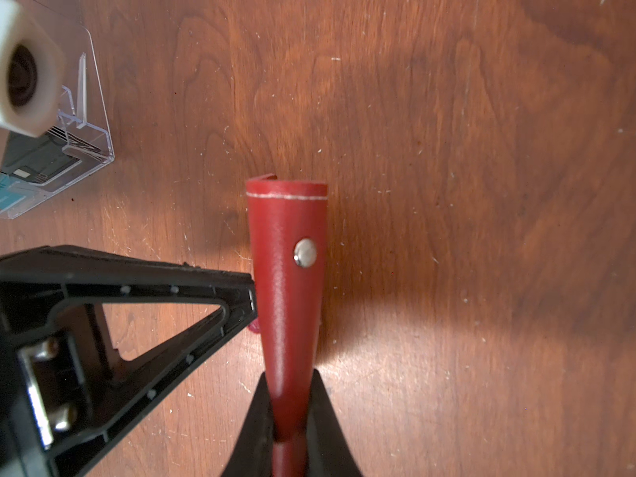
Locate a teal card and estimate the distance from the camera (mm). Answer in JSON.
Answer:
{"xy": [7, 200], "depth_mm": 235}

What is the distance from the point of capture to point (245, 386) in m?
0.176

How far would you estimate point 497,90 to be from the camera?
11.8cm

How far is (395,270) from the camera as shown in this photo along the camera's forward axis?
0.138 m

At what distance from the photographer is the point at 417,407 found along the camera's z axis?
5.56 inches

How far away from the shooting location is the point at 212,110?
16.4cm

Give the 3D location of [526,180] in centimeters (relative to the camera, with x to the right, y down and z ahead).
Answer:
(8.3, -2.2, 11.8)

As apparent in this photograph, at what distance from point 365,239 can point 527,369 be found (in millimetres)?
84

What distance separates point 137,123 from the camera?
18.8 cm

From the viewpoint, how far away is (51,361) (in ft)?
0.238

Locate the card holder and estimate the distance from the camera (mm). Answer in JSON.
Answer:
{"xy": [286, 268], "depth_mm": 64}

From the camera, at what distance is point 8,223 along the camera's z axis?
0.271 m

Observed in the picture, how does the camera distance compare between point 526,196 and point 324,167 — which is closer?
point 526,196

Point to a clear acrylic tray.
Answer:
[92,123]

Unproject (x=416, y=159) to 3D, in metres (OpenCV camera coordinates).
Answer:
(0.045, -0.035, 0.130)

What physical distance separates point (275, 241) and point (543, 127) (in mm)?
118

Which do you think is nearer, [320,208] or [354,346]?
[320,208]

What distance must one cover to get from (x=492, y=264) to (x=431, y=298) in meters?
0.029

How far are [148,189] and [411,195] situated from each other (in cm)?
18.2

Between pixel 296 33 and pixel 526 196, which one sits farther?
pixel 296 33
